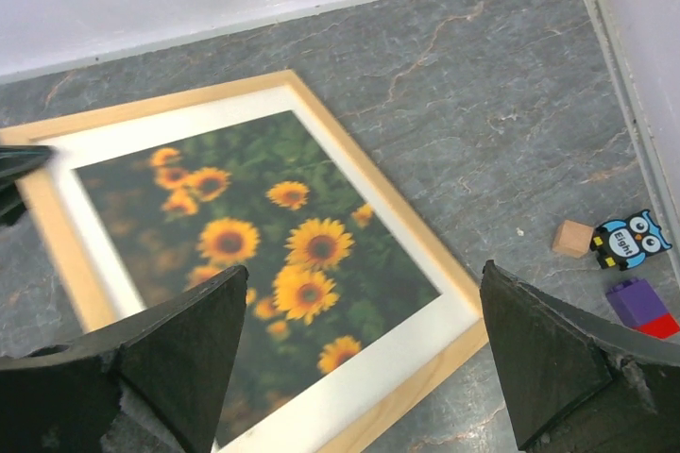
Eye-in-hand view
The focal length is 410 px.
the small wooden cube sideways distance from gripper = Right: 22.0 centimetres.
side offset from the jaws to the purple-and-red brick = Right: 27.5 centimetres.
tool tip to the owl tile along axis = 18.1 centimetres.
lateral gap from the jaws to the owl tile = Right: 28.3 centimetres.
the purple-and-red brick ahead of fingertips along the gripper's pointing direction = 11.1 centimetres.
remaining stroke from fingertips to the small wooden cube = 18.4 centimetres.
